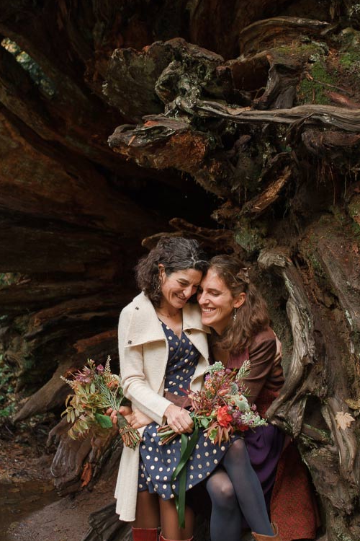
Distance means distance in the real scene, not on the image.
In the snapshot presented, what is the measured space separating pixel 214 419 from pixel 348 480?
0.79 meters

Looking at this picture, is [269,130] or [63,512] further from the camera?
[63,512]

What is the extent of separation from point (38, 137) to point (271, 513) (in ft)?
12.8

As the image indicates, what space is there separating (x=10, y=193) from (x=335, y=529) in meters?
4.08

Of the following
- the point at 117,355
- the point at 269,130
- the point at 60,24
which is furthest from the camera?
the point at 117,355

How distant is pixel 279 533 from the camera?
11.4 ft

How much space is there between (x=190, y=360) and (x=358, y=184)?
1.50m

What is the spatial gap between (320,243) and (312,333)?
60 centimetres

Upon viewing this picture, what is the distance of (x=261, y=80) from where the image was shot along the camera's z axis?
4.47 m

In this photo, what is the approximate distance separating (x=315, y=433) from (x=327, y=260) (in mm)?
1036

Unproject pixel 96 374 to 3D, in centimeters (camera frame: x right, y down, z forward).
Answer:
(-54, 67, 369)

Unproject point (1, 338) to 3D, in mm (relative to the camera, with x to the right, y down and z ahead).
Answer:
(-2432, 924, 7760)

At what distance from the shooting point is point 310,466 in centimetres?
335

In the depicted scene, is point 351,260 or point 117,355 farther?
point 117,355

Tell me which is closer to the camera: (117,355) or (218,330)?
(218,330)

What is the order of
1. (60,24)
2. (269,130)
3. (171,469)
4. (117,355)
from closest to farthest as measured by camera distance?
(171,469)
(269,130)
(60,24)
(117,355)

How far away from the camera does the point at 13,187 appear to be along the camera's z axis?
18.2ft

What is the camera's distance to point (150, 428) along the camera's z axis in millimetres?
3485

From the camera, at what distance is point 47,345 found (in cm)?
672

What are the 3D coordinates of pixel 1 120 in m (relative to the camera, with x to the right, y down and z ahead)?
(-1.60, -1.35, 5.21)

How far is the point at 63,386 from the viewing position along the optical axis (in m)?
6.41

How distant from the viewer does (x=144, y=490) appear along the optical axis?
3.51 meters

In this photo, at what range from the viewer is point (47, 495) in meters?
5.34
